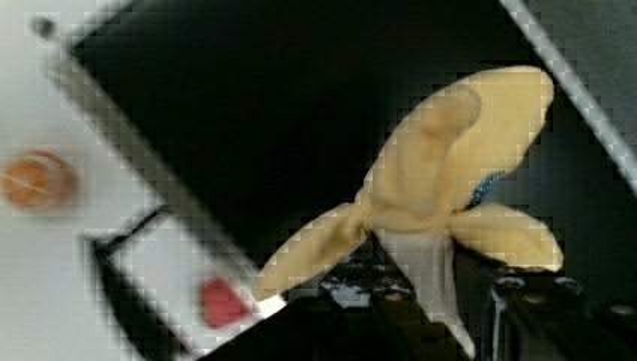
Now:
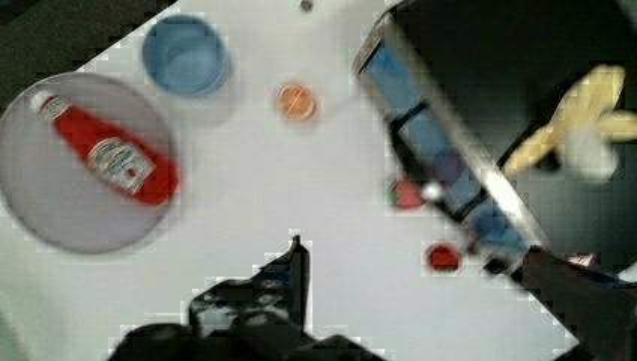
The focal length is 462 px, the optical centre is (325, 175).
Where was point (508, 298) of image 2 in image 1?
out of view
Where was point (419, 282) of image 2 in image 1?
out of view
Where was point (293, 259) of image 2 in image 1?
on the gripper
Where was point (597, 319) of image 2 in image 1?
on the gripper
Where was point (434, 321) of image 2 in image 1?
out of view
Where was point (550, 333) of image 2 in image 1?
out of view
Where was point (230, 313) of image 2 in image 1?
on the gripper
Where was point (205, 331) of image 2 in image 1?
on the gripper
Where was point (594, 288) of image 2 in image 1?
on the gripper
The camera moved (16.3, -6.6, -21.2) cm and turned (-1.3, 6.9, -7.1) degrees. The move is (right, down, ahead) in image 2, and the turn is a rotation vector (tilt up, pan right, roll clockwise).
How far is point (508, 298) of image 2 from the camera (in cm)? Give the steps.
Same point in image 1: out of view, so can't triangulate
Depth ≈ 64.6 cm
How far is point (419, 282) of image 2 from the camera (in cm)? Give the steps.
Same point in image 1: out of view, so can't triangulate
Depth ≈ 64.6 cm
